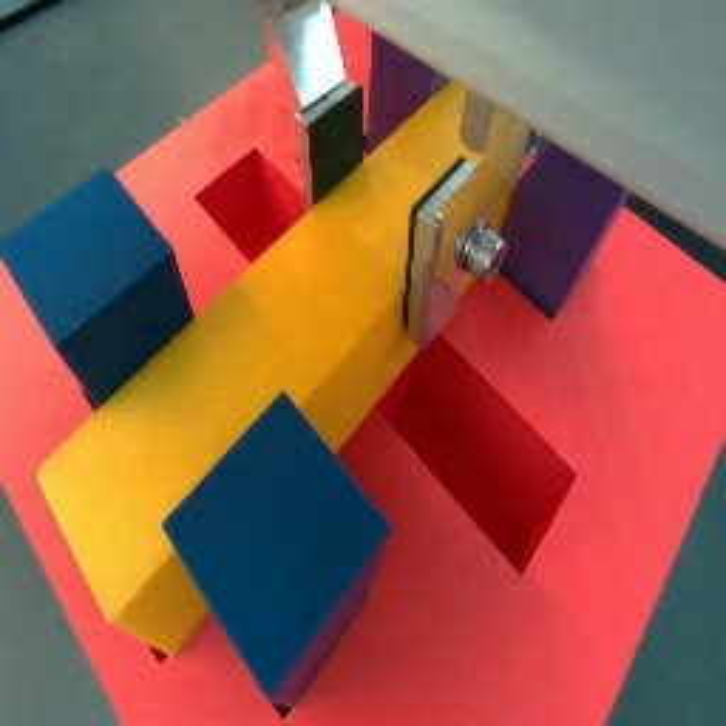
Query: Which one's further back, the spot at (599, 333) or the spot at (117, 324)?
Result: The spot at (599, 333)
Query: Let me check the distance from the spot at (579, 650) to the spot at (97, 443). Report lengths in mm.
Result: 135 millimeters
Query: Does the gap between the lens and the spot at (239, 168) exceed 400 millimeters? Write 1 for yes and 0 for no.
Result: 0
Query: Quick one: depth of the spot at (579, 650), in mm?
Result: 124 millimeters
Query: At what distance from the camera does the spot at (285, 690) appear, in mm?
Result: 82 millimeters
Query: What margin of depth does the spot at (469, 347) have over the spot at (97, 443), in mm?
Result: 57 millimeters
